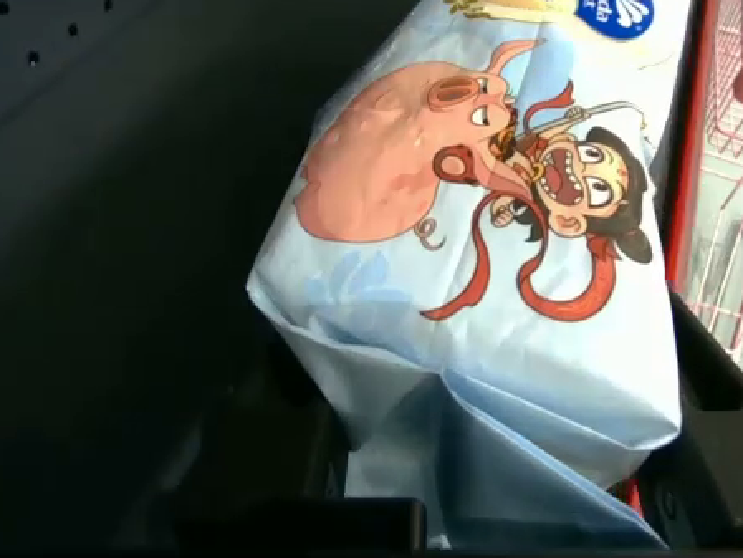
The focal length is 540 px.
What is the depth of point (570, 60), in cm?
10.8
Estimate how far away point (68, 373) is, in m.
0.193
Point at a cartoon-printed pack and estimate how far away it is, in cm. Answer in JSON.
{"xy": [457, 279], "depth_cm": 8.1}
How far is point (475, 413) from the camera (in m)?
0.073
